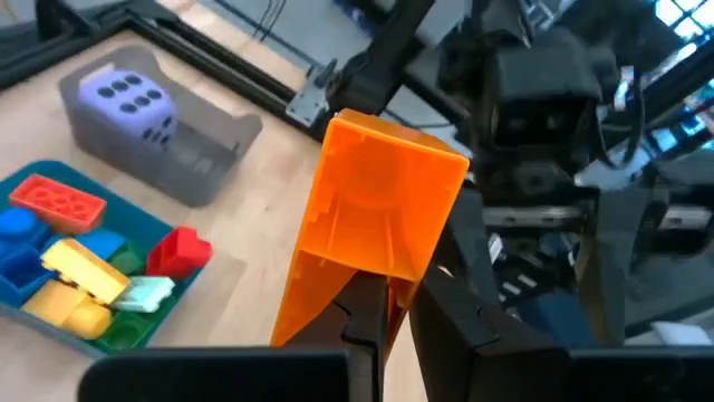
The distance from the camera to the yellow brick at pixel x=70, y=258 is 12 inches.
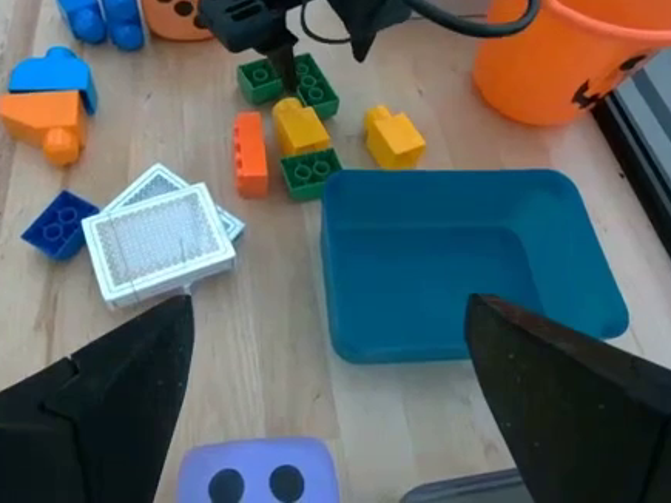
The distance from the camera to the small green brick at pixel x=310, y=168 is 16 inches.
